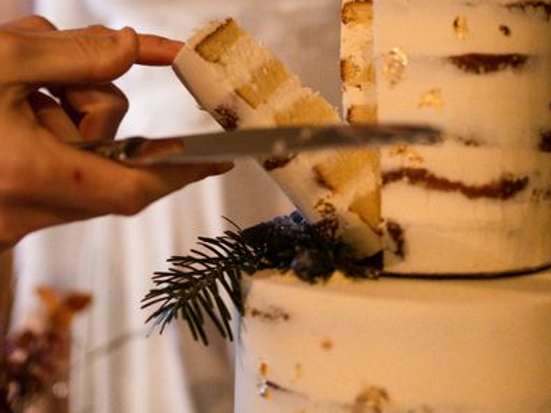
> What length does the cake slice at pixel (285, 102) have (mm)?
157 millimetres
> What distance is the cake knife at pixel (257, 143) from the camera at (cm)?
81.0 centimetres
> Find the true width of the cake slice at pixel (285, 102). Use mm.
50 millimetres
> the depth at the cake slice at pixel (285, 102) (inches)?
35.4 inches
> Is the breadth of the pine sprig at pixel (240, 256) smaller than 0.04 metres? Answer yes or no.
no
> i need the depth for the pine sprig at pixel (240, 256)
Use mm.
935 millimetres
